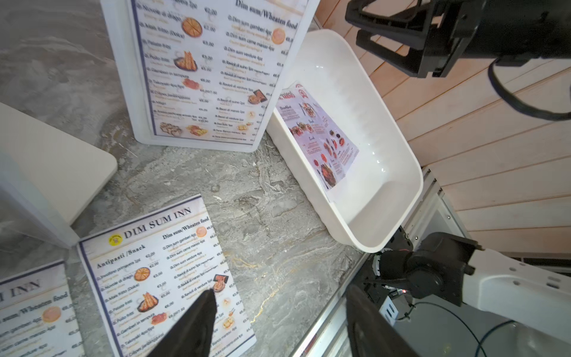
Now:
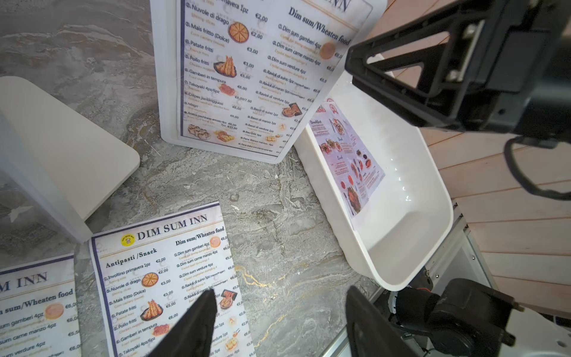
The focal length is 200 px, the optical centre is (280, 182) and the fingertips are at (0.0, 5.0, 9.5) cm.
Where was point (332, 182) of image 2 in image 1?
[304, 161]
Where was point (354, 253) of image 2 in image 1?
[333, 224]
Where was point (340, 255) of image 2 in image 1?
[323, 230]
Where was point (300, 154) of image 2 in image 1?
[274, 140]
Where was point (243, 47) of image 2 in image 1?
[198, 41]
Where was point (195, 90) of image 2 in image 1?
[160, 88]
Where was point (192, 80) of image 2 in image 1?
[155, 78]
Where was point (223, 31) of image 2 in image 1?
[177, 28]
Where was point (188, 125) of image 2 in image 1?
[160, 123]
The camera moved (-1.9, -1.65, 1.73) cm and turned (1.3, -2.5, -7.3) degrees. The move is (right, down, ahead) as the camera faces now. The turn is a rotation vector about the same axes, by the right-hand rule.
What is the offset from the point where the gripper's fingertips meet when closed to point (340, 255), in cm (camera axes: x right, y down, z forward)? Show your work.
Match in image 1: (323, 230)
Lens distortion: small
Without the rotation = (323, 230) rotated by (-1.3, 2.5, 7.3) degrees = (326, 241)
Disparity in x = 326 − 340 = -14 px
Pixels from centre = 326 − 280 = 46 px
Depth = (focal length × move right − pixels from centre × move ahead) / disparity = (200 × (-1.9) − 46 × 1.73) / (-14) = (-380 − 79.58) / (-14) = -459.58 / (-14) = 32.8 cm
Right of the camera ≈ 9.8 cm
Down from the camera ≈ 11.3 cm
Offset = (right, down, depth) − fingertips = (9.8, 11.3, 32.8) − (0.0, 5.0, 9.5) = (9.8, 6.3, 23.3) cm
If I closed now, would that point be between the fingertips? no
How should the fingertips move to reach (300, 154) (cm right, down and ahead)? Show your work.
Match in image 1: (274, 140)
Lens distortion: small, but non-square pixels can throw off triangulation
Estimated depth ≈ 32.3 cm
Right of the camera ≈ 3.3 cm
Down from the camera ≈ -4.2 cm
Offset = (right, down, depth) − fingertips = (3.3, -4.2, 32.3) − (0.0, 5.0, 9.5) = (3.3, -9.2, 22.8) cm
If I closed now, would that point be between the fingertips? no
